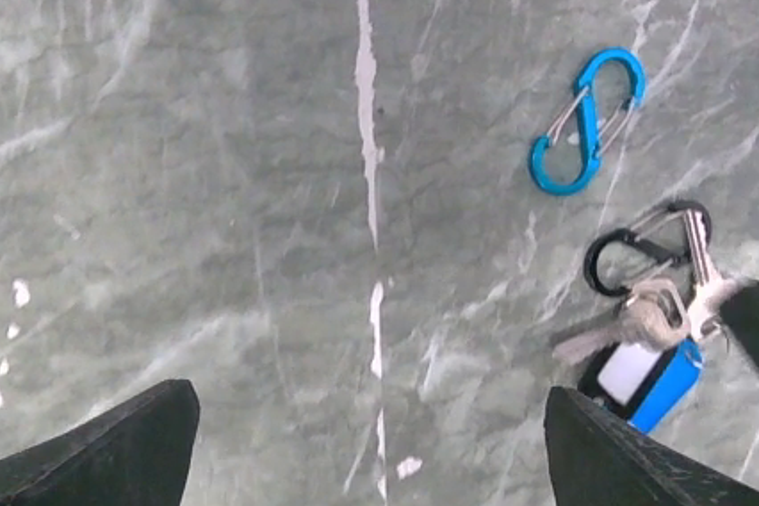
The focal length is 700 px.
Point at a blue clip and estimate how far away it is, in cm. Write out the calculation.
Location: (583, 88)
Edges: (544, 189), (634, 54)
Apparent span = √((634 - 544)² + (189 - 54)²) = 162 px
True span ≈ 5.3 cm
Depth = focal length × true span / apparent span = 700 × 5.3 / 162 = 22.9 cm
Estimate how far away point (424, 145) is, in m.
0.215
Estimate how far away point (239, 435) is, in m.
0.216
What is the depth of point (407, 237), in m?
0.219
